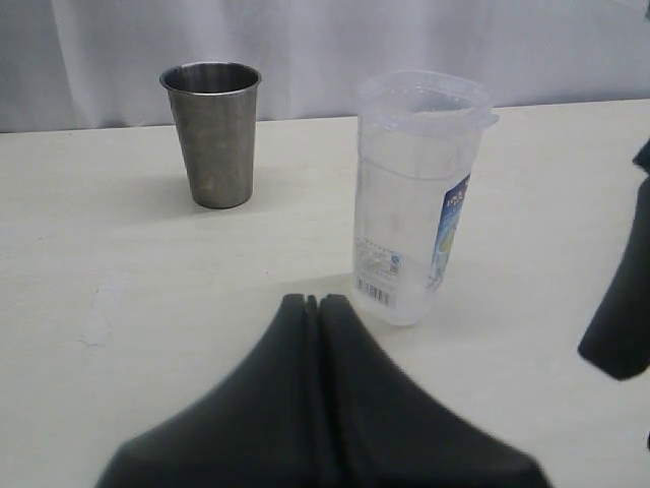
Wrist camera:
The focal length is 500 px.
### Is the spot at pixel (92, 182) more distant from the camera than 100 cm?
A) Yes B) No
B

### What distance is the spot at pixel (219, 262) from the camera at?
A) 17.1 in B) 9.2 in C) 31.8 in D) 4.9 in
A

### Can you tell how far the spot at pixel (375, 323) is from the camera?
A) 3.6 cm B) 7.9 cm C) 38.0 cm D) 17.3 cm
C

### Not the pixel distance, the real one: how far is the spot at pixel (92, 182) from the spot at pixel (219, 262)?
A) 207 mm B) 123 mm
A

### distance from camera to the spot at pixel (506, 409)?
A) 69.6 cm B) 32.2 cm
B

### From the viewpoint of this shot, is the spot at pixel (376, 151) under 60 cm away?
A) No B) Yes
B

